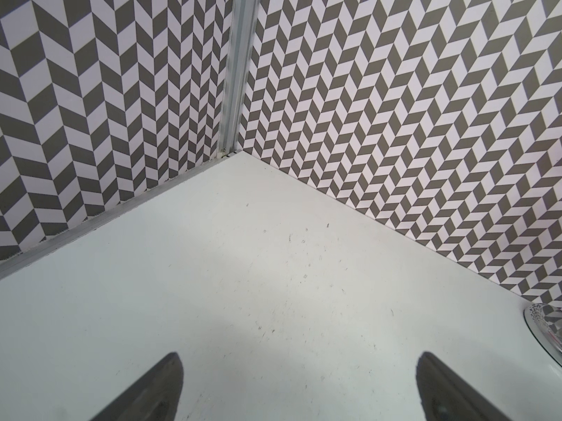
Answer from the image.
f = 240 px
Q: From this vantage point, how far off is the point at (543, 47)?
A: 33.3 centimetres
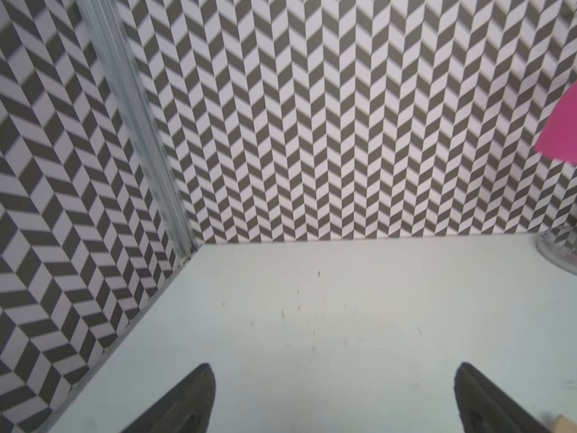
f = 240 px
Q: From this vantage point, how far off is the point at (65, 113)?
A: 36.8 centimetres
